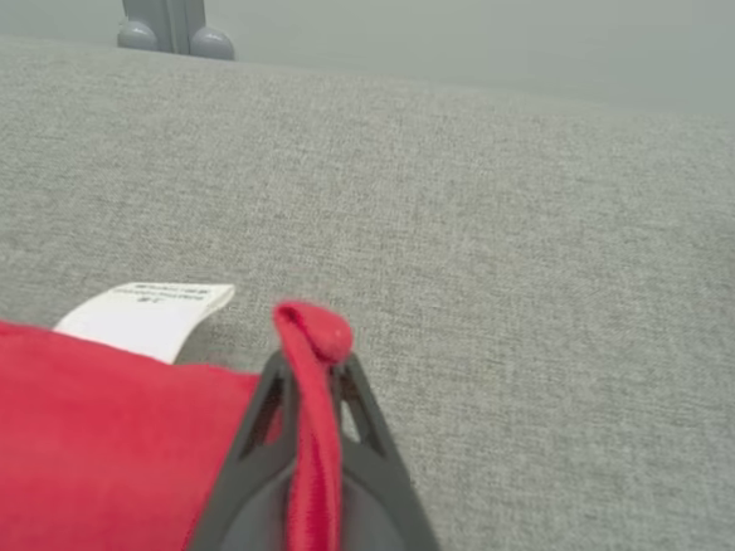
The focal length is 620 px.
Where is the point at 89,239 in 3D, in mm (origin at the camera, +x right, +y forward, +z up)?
(-80, 173, 11)

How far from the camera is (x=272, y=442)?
0.083 m

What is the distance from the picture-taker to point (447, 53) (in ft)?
1.860

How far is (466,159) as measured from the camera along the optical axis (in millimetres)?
233

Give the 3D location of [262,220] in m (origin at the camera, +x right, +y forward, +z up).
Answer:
(-0.033, 0.190, 0.017)

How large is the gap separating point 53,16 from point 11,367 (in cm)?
56.2

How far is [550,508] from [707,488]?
0.038 meters

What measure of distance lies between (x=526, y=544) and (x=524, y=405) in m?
0.035

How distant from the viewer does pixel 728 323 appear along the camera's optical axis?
18.6 centimetres

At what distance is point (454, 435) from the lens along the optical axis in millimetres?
145

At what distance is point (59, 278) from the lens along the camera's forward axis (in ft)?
0.527

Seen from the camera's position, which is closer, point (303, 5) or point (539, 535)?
point (539, 535)

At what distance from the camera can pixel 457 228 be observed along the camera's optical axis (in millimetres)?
200

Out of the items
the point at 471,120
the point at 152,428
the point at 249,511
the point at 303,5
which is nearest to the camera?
the point at 249,511

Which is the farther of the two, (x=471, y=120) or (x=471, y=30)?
(x=471, y=30)

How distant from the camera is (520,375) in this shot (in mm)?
161

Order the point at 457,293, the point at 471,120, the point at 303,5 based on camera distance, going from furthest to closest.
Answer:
the point at 303,5, the point at 471,120, the point at 457,293

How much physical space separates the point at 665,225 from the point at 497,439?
10.9cm

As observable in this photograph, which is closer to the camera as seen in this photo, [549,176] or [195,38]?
[549,176]

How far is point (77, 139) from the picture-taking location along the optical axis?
21.1cm

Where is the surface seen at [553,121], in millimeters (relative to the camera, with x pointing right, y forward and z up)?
(73, 265, 62)

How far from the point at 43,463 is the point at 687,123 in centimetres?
26.8

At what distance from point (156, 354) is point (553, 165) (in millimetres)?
163
